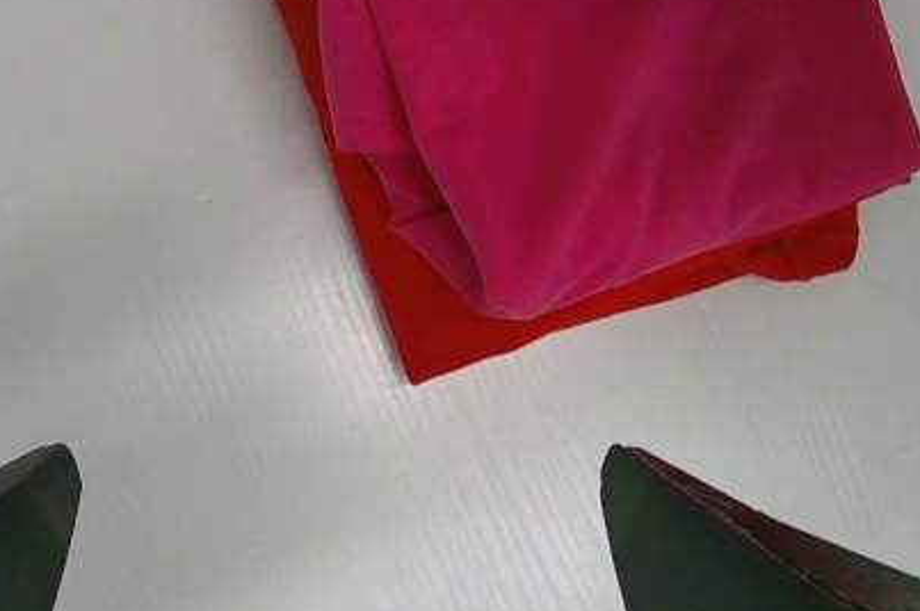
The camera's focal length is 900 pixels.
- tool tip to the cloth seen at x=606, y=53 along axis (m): 0.187
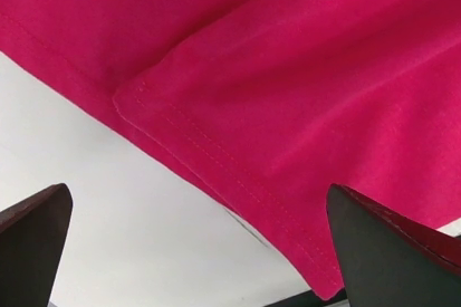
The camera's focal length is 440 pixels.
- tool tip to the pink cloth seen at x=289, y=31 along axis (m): 0.062
